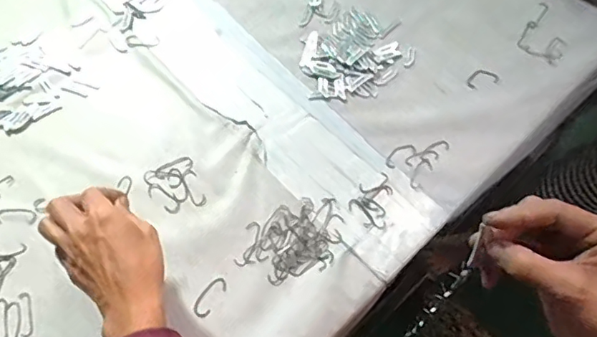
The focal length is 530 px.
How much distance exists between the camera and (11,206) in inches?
22.54

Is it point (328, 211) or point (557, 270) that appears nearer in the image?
point (557, 270)

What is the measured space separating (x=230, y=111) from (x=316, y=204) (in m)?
0.152

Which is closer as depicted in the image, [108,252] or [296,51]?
[108,252]

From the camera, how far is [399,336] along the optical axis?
4.060 ft

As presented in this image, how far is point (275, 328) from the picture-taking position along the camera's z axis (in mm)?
501

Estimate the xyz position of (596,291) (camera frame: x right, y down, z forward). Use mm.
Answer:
(176, 73, 313)

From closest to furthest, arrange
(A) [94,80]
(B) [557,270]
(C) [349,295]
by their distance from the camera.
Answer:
(B) [557,270] → (C) [349,295] → (A) [94,80]

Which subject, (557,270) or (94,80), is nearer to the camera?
(557,270)

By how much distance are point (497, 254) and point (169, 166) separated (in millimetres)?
372

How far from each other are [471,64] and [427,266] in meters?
0.685

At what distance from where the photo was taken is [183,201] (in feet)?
1.856

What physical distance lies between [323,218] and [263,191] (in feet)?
0.237

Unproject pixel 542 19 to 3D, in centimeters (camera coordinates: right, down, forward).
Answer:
(30.9, -18.9, 67.0)

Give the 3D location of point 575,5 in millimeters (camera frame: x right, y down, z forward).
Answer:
(351, -206, 670)

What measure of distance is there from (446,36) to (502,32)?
0.089 m

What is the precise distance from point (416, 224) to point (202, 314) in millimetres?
232

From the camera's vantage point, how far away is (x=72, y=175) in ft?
1.896

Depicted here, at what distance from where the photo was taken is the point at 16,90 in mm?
639

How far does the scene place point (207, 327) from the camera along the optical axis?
508 mm

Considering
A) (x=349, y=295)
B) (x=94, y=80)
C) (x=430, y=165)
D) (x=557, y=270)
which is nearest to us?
(x=557, y=270)

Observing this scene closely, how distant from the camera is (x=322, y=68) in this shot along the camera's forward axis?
629 millimetres

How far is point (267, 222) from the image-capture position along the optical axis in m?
0.552
